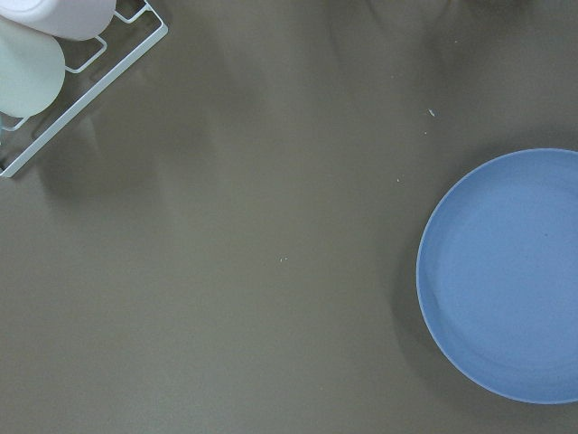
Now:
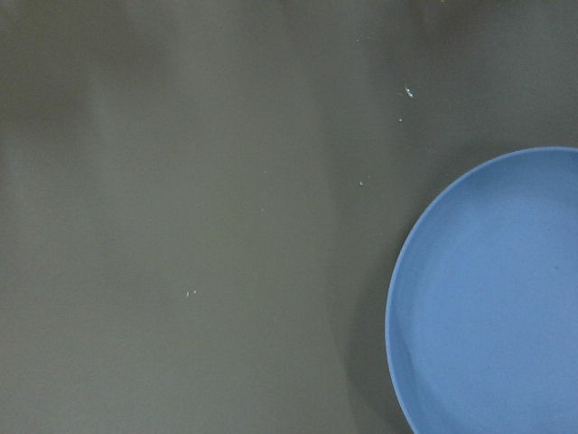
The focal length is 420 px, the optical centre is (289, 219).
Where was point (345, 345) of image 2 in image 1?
[390, 293]
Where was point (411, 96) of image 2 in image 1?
[433, 115]
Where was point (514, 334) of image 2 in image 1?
[513, 283]
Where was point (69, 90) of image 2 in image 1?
[195, 127]
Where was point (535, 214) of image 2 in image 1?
[528, 196]
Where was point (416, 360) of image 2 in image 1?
[441, 302]
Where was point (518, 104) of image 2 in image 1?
[515, 115]
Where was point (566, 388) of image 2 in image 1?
[554, 321]
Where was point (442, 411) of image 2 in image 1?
[460, 337]
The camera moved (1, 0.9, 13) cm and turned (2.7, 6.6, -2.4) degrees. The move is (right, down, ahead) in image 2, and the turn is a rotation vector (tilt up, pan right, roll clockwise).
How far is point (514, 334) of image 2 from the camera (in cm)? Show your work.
In image 1: (513, 283)
Lens distortion: small
Without the rotation = (513, 283) rotated by (-2.7, -6.6, 2.4) degrees = (453, 308)
Disparity in x = 453 − 514 = -61 px
Pixels from centre = 453 − 289 = 164 px
Depth = (focal length × move right − pixels from centre × move ahead) ÷ disparity = (420 × 1 − 164 × 13) ÷ (-61) = (420 − 2132) ÷ (-61) = -1712 ÷ (-61) = 28.1 cm
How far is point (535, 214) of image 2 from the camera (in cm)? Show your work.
In image 1: (528, 196)
Lens distortion: small
Without the rotation = (528, 196) rotated by (-2.7, -6.6, 2.4) degrees = (468, 225)
Disparity in x = 468 − 535 = -67 px
Pixels from centre = 468 − 289 = 179 px
Depth = (focal length × move right − pixels from centre × move ahead) ÷ disparity = (420 × 1 − 179 × 13) ÷ (-67) = (420 − 2327) ÷ (-67) = -1907 ÷ (-67) = 28.5 cm
